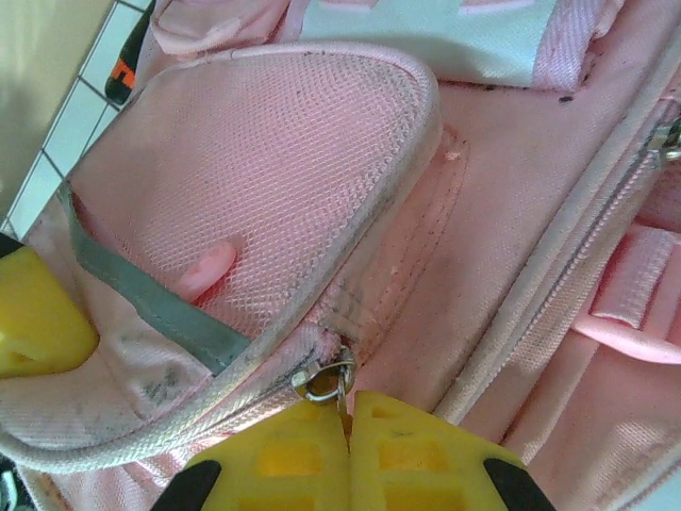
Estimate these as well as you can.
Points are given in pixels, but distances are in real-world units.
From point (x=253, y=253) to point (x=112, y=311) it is 5.5cm.
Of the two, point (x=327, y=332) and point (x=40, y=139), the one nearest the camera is point (x=327, y=332).
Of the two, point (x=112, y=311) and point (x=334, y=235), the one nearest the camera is point (x=334, y=235).
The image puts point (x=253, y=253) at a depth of 10.7cm.
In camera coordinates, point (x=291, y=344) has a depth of 8.5cm.
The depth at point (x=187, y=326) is 10.2cm.
